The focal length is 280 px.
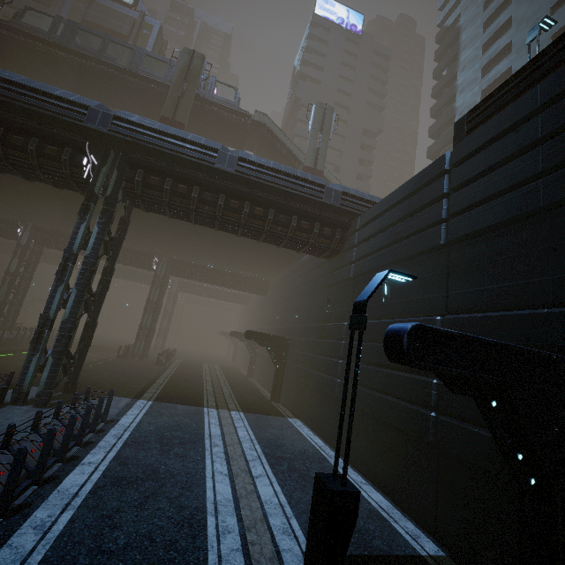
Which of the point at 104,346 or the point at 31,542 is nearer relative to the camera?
the point at 31,542

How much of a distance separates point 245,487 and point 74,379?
36.5 feet

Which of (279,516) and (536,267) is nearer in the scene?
(536,267)

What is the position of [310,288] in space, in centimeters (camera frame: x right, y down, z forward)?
(204, 42, 2077)

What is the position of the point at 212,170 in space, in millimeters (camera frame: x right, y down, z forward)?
(-3523, -5605, 14180)

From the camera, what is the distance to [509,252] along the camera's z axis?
7.24 meters

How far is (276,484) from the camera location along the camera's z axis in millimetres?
8836

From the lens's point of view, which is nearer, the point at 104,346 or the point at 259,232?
the point at 259,232

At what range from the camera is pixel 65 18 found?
3912 centimetres

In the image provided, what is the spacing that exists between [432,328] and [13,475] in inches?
332

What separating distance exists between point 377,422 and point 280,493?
440cm

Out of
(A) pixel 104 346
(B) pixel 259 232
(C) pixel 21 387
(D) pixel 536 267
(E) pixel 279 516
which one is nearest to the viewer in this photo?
(D) pixel 536 267

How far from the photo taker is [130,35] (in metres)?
40.8

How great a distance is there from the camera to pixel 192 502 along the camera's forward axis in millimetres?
7098

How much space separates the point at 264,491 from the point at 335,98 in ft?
189

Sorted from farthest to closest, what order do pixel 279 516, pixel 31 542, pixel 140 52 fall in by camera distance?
pixel 140 52, pixel 279 516, pixel 31 542

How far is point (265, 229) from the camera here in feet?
51.0

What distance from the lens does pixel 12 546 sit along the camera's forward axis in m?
4.92

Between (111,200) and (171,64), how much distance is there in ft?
78.6

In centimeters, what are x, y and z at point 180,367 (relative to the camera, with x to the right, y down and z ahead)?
(-1115, 932, 3089)

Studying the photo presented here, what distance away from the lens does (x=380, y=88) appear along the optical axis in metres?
53.1

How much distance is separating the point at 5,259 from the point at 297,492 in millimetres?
58771

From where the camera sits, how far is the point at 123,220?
16.0 m
